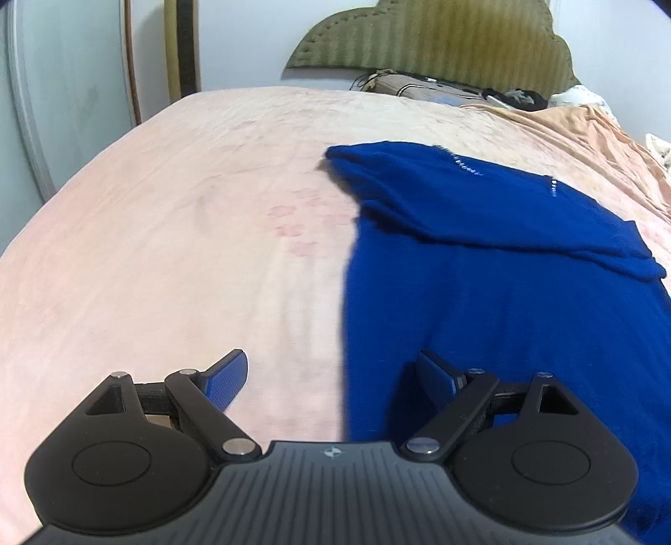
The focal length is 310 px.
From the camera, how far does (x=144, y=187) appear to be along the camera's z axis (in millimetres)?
272

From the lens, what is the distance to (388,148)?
33.9cm

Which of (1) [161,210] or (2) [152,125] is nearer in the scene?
(1) [161,210]

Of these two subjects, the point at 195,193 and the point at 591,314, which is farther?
the point at 195,193

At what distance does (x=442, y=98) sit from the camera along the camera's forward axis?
90.5 cm

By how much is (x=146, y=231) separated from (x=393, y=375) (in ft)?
0.700

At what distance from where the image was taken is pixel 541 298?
0.637 ft

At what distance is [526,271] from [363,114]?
405 mm

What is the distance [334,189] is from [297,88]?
0.527 m

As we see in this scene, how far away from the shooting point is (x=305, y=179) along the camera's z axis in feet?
0.967

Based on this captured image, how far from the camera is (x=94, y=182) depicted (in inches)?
11.18

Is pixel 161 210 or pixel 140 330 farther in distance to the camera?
pixel 161 210

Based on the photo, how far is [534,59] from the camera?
119.1 cm

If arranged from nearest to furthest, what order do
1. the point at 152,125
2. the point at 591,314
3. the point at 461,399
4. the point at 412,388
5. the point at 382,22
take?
the point at 461,399 < the point at 412,388 < the point at 591,314 < the point at 152,125 < the point at 382,22

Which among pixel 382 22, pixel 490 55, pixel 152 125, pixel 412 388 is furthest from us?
pixel 490 55

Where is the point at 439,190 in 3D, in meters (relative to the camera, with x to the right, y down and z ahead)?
(0.103, -0.085, 0.280)

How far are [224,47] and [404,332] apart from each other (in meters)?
1.459

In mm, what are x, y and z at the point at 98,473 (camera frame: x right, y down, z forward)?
(-47, 39, 41)

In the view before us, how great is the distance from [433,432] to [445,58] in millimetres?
1701

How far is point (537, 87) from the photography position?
1.326 meters

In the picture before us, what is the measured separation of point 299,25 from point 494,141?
111.5 cm

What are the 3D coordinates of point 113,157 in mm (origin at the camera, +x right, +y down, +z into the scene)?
(-306, -171, 337)

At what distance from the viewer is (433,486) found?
0.047m
